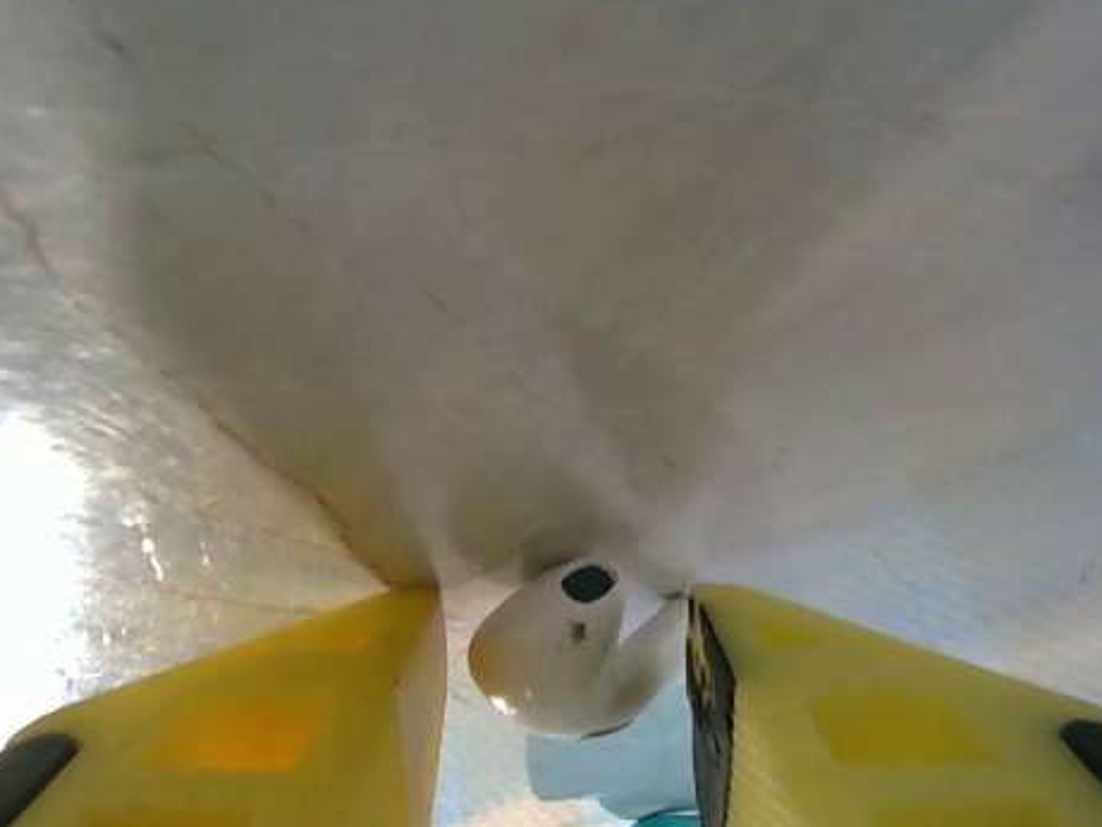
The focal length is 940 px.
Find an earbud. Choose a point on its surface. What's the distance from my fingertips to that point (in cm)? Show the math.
Where the fingertips would meet: pixel (565, 632), depth ≈ 9.3 cm
Earbud: pixel (567, 641), depth ≈ 8.7 cm
Forward = object depth - fingertip depth = 8.7 - 9.3 = -0.6 cm
Right of the fingertips ≈ 0.0 cm
Down from the fingertips ≈ -0.1 cm
Total distance = sqrt(forward^2 + right^2 + down^2) = sqrt((-0.6)^2 + 0.0^2 + (-0.1)^2) = 0.6 cm
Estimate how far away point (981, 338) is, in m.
0.072
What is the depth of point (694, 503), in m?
0.086
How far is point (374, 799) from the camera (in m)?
0.063
